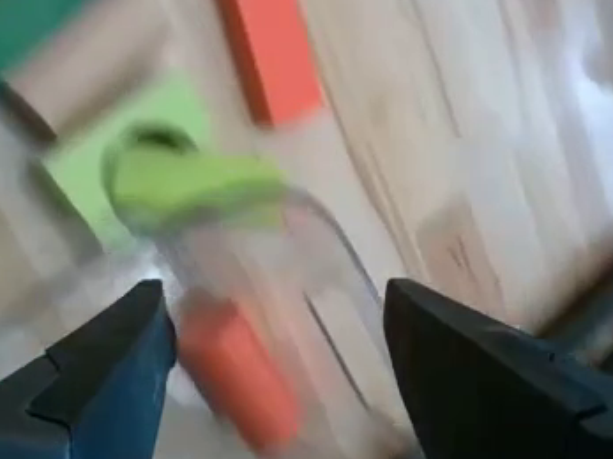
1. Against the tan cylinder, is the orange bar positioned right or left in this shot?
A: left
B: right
B
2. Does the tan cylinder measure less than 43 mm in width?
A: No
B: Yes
B
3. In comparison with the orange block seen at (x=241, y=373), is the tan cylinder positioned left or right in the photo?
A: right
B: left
B
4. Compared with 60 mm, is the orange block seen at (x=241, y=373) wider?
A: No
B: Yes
A
